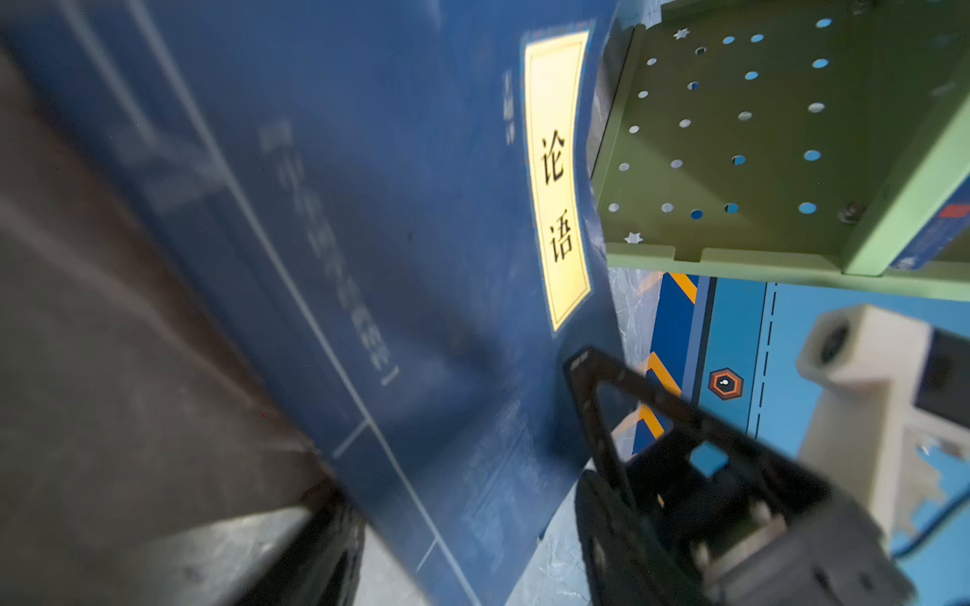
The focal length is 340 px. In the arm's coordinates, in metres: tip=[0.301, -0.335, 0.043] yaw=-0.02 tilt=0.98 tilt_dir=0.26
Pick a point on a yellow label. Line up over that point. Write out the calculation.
Yellow label: pixel (553, 57)
Spot straight below the gripper: (399, 454)
Offset right in the picture ≈ 0.038 m
Offset up in the picture ≈ 0.112 m
Picture right, in the arm's axes = (cos(yaw), sin(yaw)) = (cos(-0.02), sin(-0.02)) = (1.000, -0.020)
Picture up, in the arm's axes = (-sin(yaw), cos(yaw)) = (0.020, 1.000)
Move = offset right · picture right + offset up · picture up = 0.038 · (1.000, -0.020) + 0.112 · (0.020, 1.000) = (0.040, 0.111) m
New position = tip + move = (0.301, -0.335) + (0.040, 0.111) = (0.341, -0.224) m
Distance to move = √(0.040² + 0.111²) = 0.118 m
Lined up before the move (within 0.02 m)? 0.118 ≥ 0.02, so no
